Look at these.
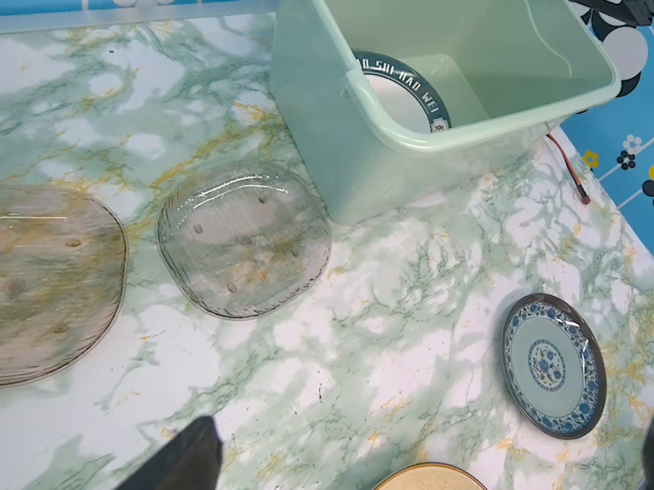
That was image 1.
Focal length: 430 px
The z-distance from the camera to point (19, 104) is 17.9 inches.
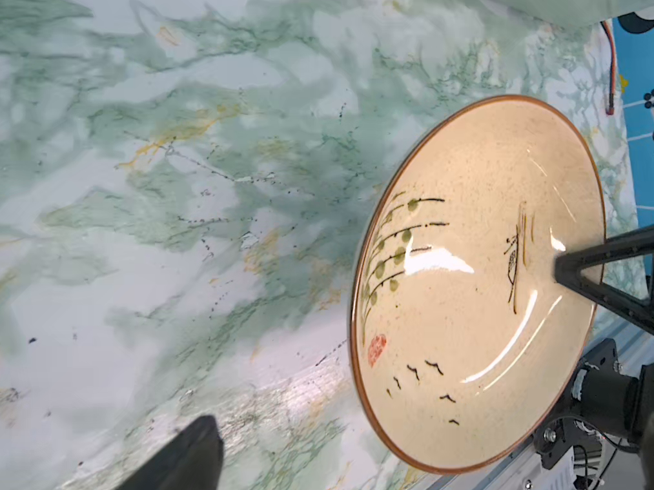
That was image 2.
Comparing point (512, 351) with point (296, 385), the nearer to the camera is point (512, 351).
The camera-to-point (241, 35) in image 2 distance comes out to 11.3 inches.
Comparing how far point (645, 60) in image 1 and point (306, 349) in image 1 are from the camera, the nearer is point (306, 349) in image 1.
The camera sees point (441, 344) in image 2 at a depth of 9.2 inches.
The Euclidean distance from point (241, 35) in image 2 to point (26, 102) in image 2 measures 4.6 inches.
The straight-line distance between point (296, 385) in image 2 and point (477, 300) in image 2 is 5.3 inches.
